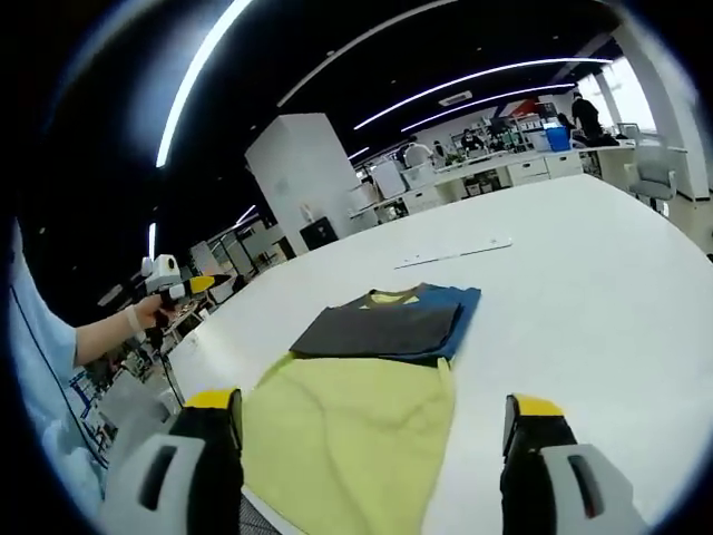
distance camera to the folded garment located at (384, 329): 36 cm
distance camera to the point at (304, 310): 63 cm
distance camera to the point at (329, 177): 277 cm
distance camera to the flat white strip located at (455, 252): 52 cm
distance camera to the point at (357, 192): 251 cm
